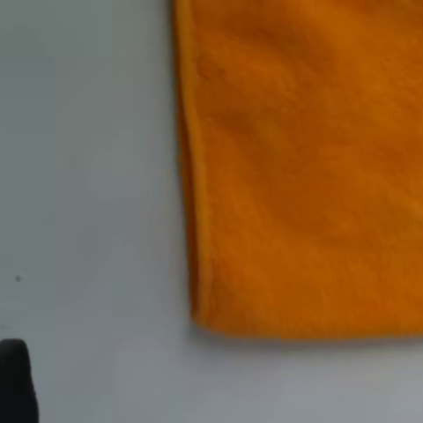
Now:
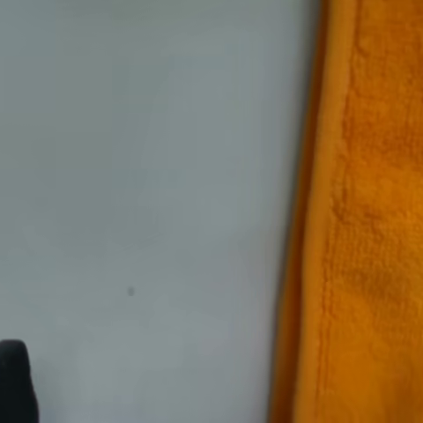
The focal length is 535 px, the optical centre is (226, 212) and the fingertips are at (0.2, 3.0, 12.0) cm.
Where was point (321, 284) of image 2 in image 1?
[198, 122]
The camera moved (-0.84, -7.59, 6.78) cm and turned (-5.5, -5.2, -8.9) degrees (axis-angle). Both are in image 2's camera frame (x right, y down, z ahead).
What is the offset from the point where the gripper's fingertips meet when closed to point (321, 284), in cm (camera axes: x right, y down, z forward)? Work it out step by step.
Same point in image 1: (198, 122)
Lens distortion: small
Corrected for the turn = (198, 122) rotated by (5.5, 5.2, 8.9) degrees = (265, 69)
Parallax in y = 69 - 284 = -215 px
Pixels from centre = 69 - 212 = -143 px
Depth = (focal length * move down - pixels from centre * move ahead) / parallax = (535 * (-7.59) - (-143) * 6.78) / (-215) = (-4060.65 - (-969.54)) / (-215) = -3091.11 / (-215) = 14.4 cm
Right of the camera = (x - centre x) * depth / focal length = (321 - 226) * 14.4 / 535 = 2.6 cm
Down from the camera = (y - centre y) * depth / focal length = (284 - 212) * 14.4 / 535 = 1.9 cm
From the fingertips = (right, down, depth) - fingertips = (2.6, 1.9, 14.4) - (0.2, 3.0, 12.0) = (2.4, -1.1, 2.4) cm
Between the fingers? no
